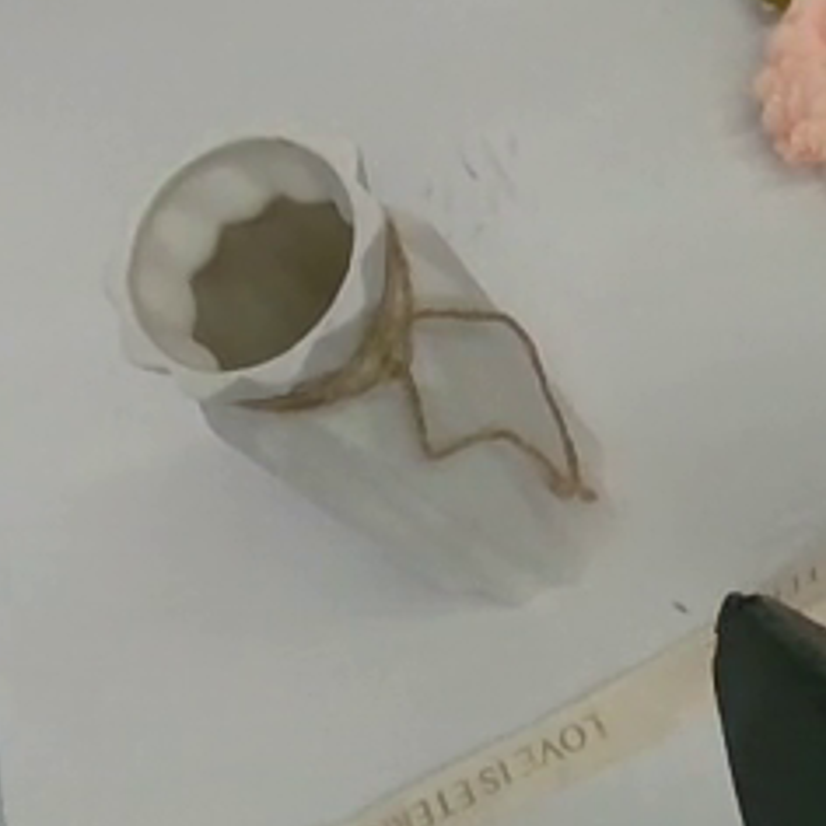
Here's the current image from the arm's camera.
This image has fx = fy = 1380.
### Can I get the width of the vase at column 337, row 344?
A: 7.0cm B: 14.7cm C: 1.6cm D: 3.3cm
A

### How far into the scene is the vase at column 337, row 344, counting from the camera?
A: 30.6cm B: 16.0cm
A

